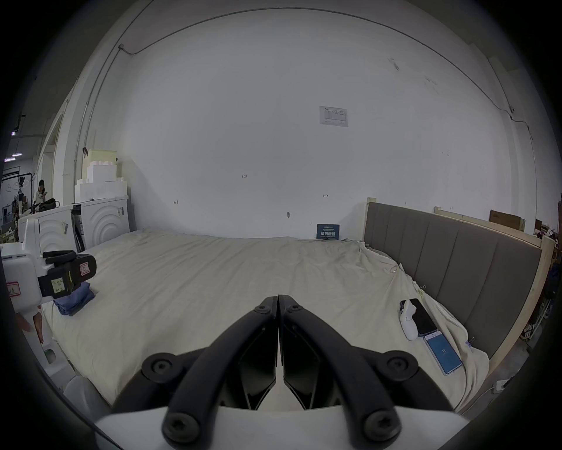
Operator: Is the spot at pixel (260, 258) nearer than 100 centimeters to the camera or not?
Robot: Yes
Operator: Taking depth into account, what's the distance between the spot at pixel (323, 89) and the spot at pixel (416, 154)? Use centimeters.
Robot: The vector from the spot at pixel (323, 89) to the spot at pixel (416, 154) has a length of 97.8 centimeters.
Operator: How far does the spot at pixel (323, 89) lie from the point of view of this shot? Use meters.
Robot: The distance from the camera to the spot at pixel (323, 89) is 1.014 meters.
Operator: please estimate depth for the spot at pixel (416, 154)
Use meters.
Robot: The camera is separated from the spot at pixel (416, 154) by 1.064 meters.
